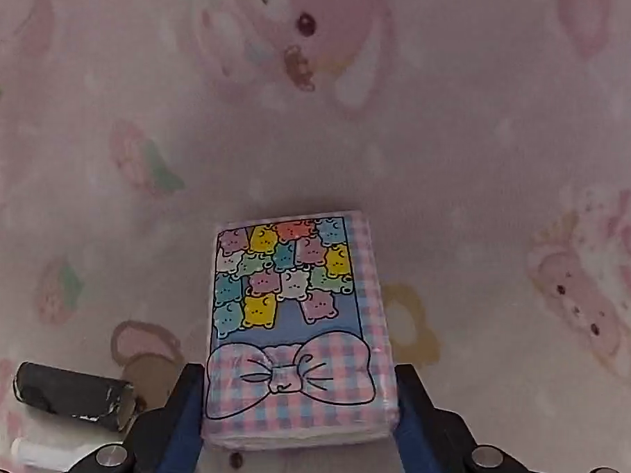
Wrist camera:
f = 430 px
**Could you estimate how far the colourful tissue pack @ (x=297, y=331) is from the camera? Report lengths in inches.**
4.6

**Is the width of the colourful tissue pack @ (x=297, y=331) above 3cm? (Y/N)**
Y.

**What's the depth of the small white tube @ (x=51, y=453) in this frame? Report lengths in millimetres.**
120

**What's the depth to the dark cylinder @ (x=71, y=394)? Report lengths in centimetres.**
12.9

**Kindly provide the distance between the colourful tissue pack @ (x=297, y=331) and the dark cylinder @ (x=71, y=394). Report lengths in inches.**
3.3

